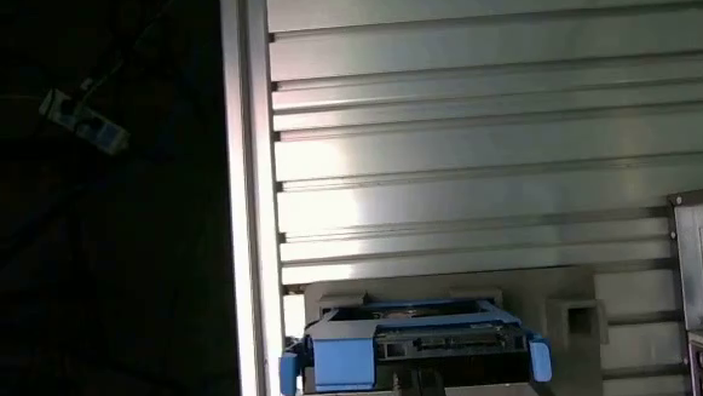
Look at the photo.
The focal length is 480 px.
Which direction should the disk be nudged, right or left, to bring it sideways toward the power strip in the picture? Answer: left
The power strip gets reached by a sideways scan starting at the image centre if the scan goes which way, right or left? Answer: left
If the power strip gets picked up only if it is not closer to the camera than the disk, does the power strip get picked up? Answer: yes
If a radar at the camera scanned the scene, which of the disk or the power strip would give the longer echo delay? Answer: the power strip
